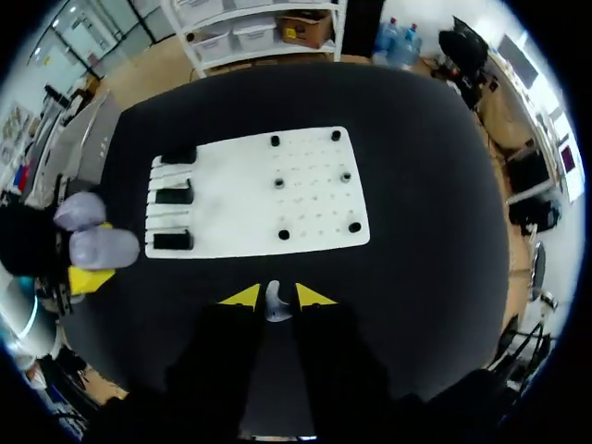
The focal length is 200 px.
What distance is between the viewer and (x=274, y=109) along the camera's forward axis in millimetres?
263

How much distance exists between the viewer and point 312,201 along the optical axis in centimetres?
22.5

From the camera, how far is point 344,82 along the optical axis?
0.886 feet

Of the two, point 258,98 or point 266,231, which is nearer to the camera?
point 266,231

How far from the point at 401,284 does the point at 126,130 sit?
569 mm

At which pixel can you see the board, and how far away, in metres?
(251,198), 0.230 metres

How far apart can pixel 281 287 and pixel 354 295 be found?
3.41 inches

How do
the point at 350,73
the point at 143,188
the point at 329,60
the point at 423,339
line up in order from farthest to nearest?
the point at 329,60
the point at 350,73
the point at 143,188
the point at 423,339

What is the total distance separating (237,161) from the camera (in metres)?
0.242

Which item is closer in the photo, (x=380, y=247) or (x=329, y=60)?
(x=380, y=247)

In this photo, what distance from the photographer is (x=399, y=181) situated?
22.9 centimetres

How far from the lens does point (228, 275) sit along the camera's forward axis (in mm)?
218

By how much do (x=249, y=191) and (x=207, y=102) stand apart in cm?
19.6

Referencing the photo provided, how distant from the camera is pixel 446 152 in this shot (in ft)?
0.771

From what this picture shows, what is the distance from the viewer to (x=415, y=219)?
8.59 inches

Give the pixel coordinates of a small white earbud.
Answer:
[275, 300]

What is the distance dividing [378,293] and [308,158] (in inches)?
7.43

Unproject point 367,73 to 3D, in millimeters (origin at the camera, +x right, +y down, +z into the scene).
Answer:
(158, -271, 275)

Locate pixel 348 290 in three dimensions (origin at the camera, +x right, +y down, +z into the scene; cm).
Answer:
(7.4, 8.8, 20.8)

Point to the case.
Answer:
[94, 243]
